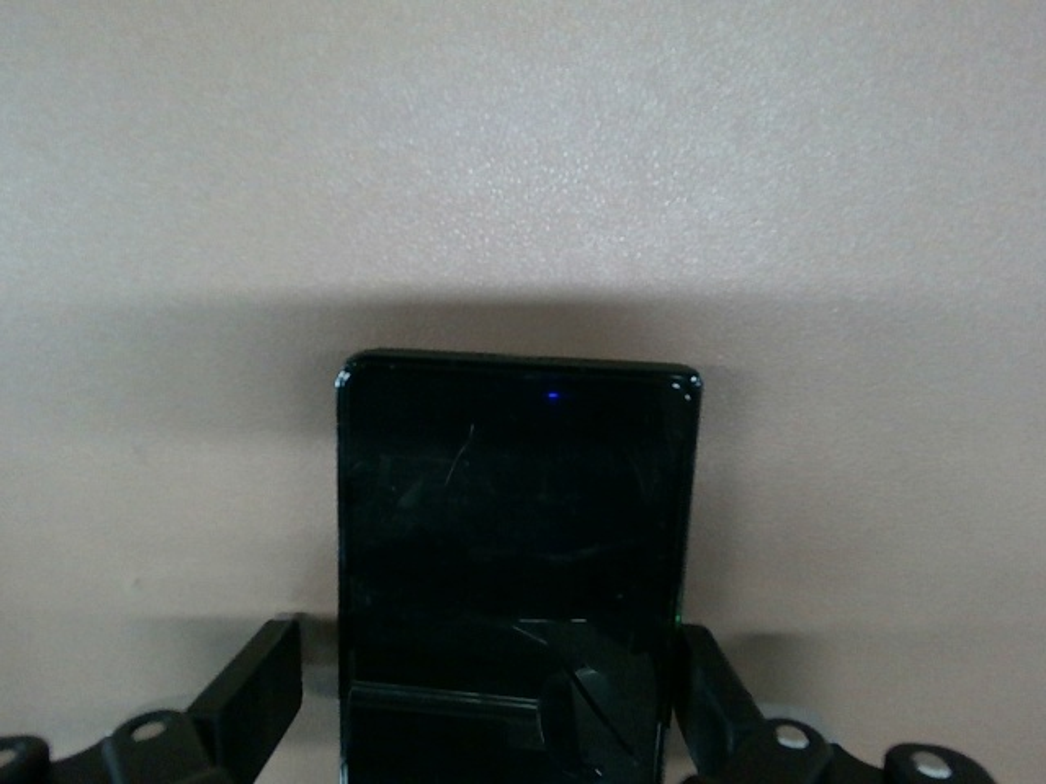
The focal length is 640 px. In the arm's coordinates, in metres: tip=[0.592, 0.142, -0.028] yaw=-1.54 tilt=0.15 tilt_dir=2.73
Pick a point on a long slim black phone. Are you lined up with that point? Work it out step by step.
Long slim black phone: pixel (518, 523)
Where the gripper would land: (488, 638)
Gap right in the image ≈ 0.011 m
Gap up in the image ≈ 0.047 m
Image right, in the arm's axes = (cos(yaw), sin(yaw)) = (cos(-1.54), sin(-1.54)) = (0.031, -1.000)
Image up, in the arm's axes = (-sin(yaw), cos(yaw)) = (1.000, 0.031)
Move = gap right * image right + gap up * image up = 0.011 * (0.031, -1.000) + 0.047 * (1.000, 0.031) = (0.047, -0.010) m
Target = tip + move = (0.592, 0.142) + (0.047, -0.010) = (0.639, 0.132) m
Length of the move = sqrt(0.047^2 + (-0.010)^2) = 0.048 m
Lined up (within 0.02 m)? 0.048 >= 0.02, so no
